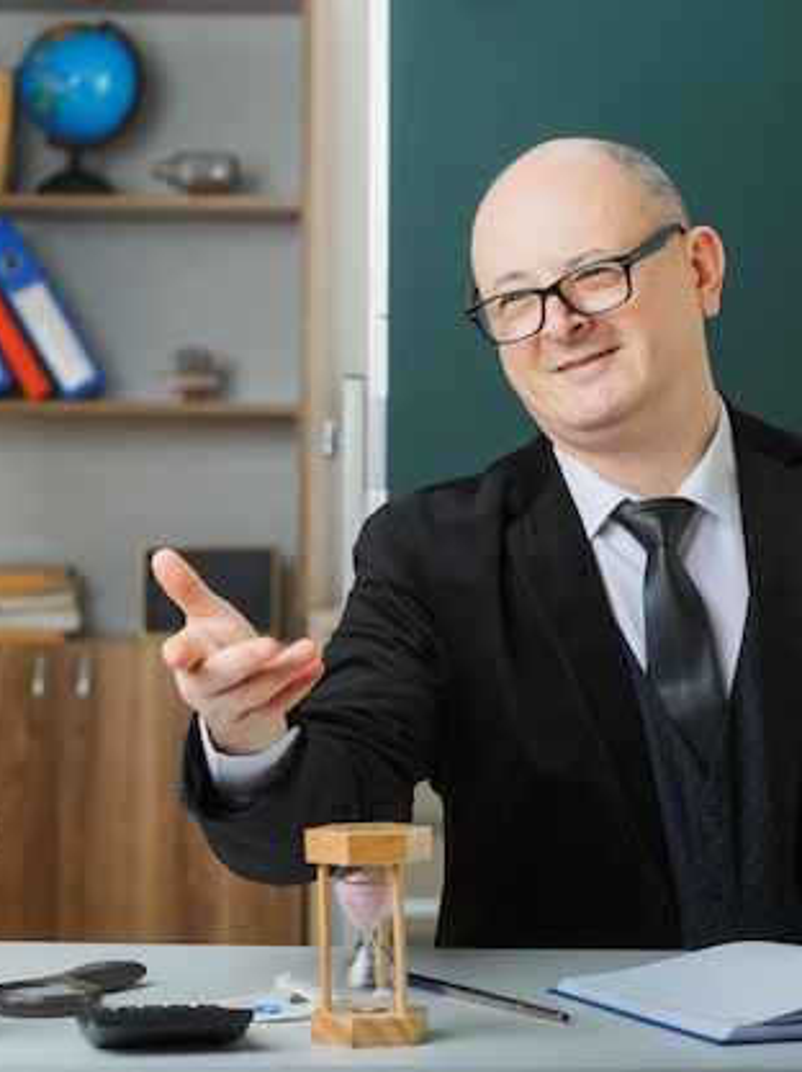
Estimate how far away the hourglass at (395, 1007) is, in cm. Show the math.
Edge pixels: (369, 822), (369, 1048)
Actual size across the line of sight ≈ 14.6 cm
Apparent size = 1048 − 822 = 226 px
Focal length ≈ 2100 px
Depth = focal length × actual size / apparent size = 2100 × 14.6 / 226 = 135.7 cm
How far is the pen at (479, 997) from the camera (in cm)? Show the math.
Edge pixels: (407, 978), (569, 1019)
Actual size across the line of sight ≈ 11.7 cm
Apparent size = √((569 − 407)² + (1019 − 978)²) = 167 px
Depth = focal length × actual size / apparent size = 2100 × 11.7 / 167 = 147.1 cm
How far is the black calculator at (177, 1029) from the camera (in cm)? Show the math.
Edge pixels: (80, 1028), (250, 1025)
Actual size across the line of sight ≈ 10.8 cm
Apparent size = √((250 − 80)² + (1028 − 1025)²) = 170 px
Depth = focal length × actual size / apparent size = 2100 × 10.8 / 170 = 133.4 cm
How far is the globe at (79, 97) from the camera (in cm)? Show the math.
Edge pixels: (79, 22), (79, 193)
Actual size across the line of sight ≈ 34.7 cm
Apparent size = 193 − 22 = 171 px
Depth = focal length × actual size / apparent size = 2100 × 34.7 / 171 = 426.1 cm
